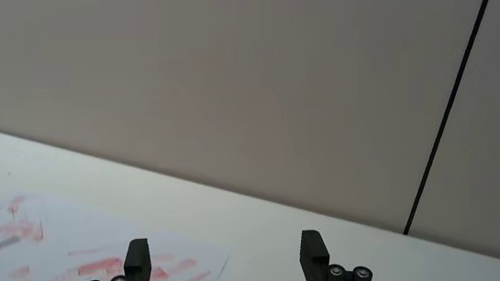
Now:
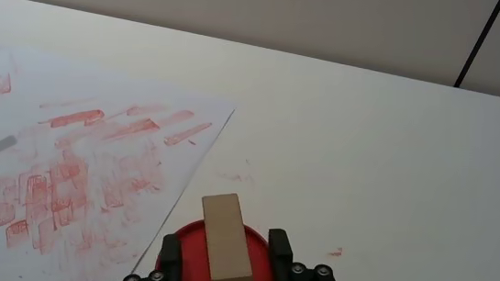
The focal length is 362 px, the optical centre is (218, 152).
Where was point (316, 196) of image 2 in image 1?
out of view
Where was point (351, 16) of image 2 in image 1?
[318, 177]
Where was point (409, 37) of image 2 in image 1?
[364, 195]
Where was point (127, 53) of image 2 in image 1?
[139, 202]
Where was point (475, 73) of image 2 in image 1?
[418, 223]
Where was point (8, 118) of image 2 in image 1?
[42, 265]
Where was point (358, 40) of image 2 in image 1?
[325, 195]
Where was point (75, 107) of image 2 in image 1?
[98, 256]
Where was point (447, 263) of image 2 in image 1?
out of view
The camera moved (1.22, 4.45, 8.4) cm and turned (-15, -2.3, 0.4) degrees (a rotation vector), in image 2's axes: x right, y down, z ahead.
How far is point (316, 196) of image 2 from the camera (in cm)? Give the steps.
Match in image 1: out of view, so can't triangulate
Estimated depth ≈ 23.4 cm
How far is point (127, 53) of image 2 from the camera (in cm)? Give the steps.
Match in image 1: (139, 202)
Lens distortion: small
With the camera's turn undone = (139, 202) rotated by (15, 2.3, -0.4) degrees = (154, 107)
Parallax in y = 107 - 53 = 54 px
Pixels from centre = 107 - 152 = -45 px
Depth = (focal length * move down - pixels from centre * move ahead) / parallax = (362 * 4.45 - (-45) * 8.4) / 54 = (1610.9 - (-378)) / 54 = 1988.9 / 54 = 36.8 cm
